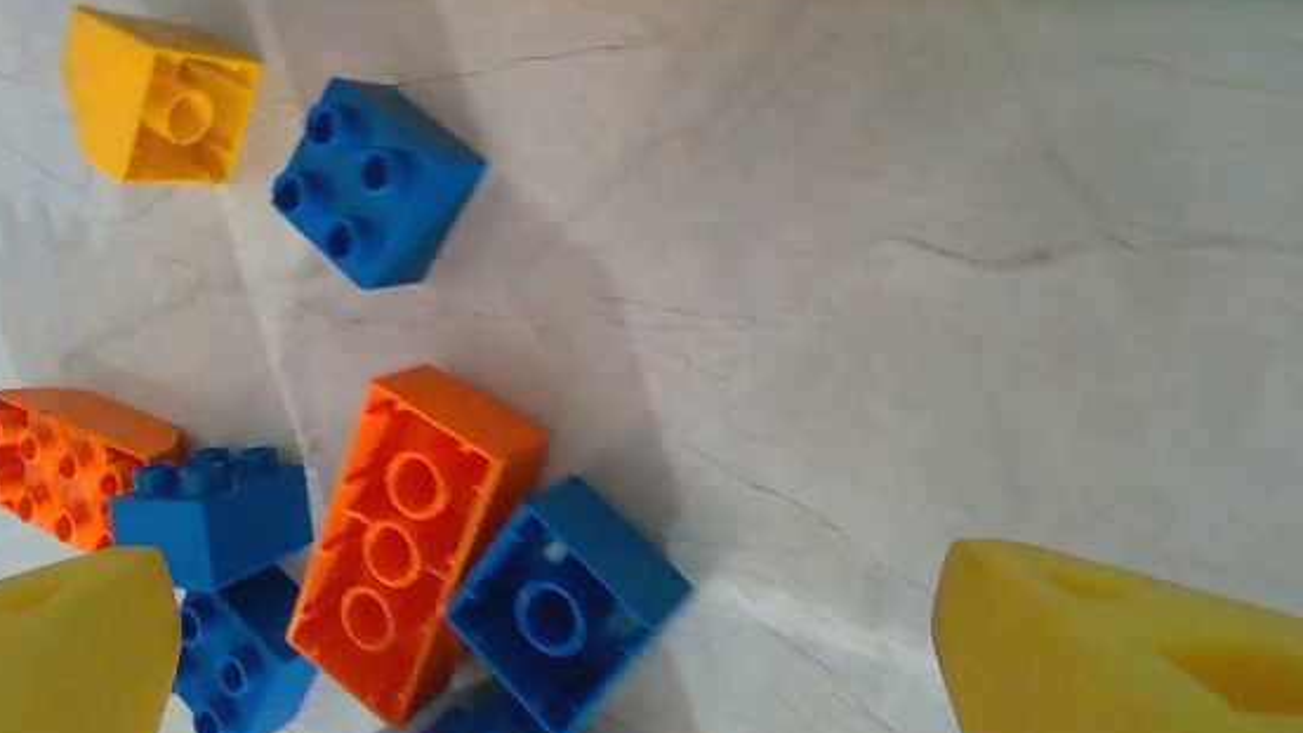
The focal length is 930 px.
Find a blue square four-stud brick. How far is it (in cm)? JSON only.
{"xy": [378, 182], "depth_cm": 18.0}
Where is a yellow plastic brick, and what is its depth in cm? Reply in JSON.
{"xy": [161, 100], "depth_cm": 20.0}
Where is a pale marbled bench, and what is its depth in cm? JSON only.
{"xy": [903, 288], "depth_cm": 15.4}
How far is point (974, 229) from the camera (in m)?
0.148
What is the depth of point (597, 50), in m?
0.178
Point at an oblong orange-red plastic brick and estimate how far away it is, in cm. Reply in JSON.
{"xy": [413, 536], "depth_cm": 17.9}
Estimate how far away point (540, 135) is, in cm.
18.5
